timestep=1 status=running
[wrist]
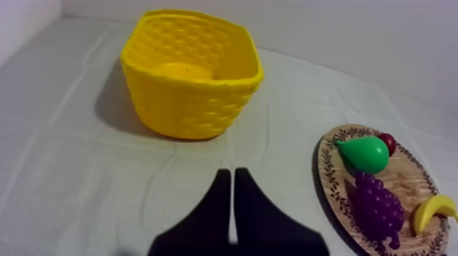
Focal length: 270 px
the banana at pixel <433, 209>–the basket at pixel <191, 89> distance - 45.2 centimeters
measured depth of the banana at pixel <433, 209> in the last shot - 34.8 centimeters
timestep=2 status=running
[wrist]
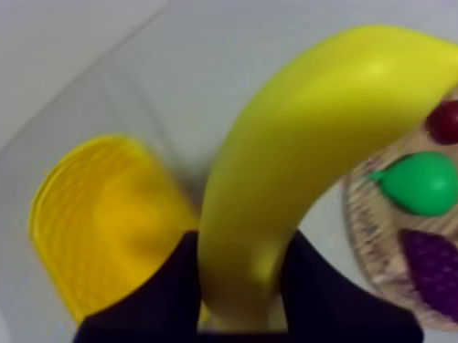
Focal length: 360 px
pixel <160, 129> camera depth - 45.6 centimeters
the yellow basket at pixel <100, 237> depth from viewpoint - 44.8 centimeters
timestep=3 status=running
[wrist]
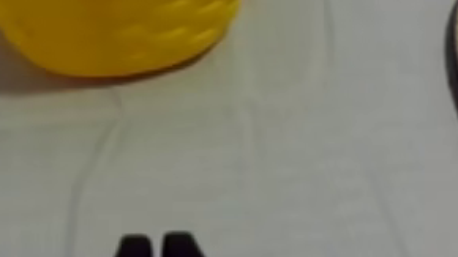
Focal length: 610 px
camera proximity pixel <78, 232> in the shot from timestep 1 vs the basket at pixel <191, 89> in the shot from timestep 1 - pixel <78, 232> in the shot from timestep 1
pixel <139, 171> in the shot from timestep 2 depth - 44.2 centimeters
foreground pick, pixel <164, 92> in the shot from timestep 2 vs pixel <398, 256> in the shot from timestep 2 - pixel <398, 256> in the shot from timestep 2
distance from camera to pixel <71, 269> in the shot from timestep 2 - 39.1 centimeters
